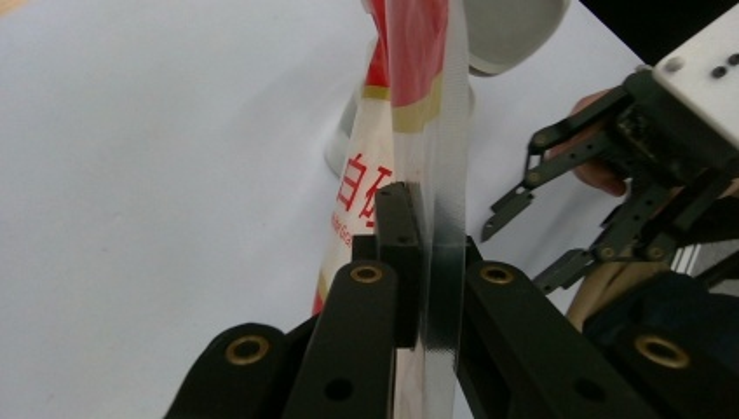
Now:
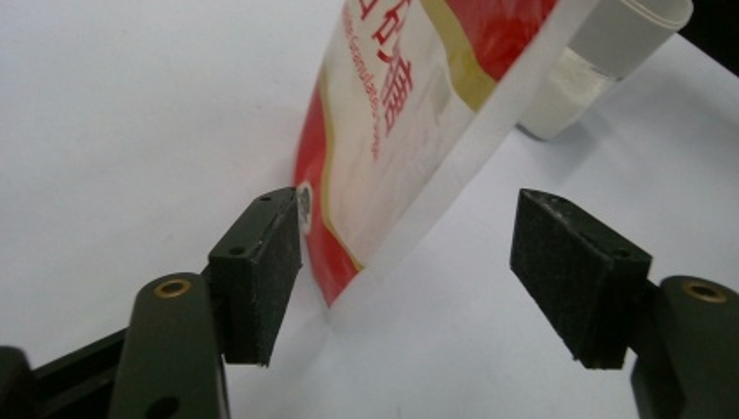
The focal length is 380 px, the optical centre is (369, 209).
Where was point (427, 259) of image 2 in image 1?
hidden
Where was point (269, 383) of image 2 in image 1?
out of view
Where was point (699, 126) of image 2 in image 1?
[558, 118]
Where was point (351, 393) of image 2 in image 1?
out of view
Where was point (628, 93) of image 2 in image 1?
[487, 99]
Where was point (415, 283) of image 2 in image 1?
hidden
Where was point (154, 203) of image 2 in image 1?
[31, 370]
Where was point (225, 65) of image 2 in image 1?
[63, 209]
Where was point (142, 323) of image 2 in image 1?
on the gripper
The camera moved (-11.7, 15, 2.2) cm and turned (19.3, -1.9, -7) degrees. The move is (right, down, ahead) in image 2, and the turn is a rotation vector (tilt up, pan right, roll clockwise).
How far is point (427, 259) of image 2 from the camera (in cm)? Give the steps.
Same point in image 1: hidden, so can't triangulate
Depth by eye ≈ 20.7 cm
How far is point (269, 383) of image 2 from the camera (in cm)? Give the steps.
Same point in image 1: out of view, so can't triangulate
Depth by eye ≈ 15.4 cm
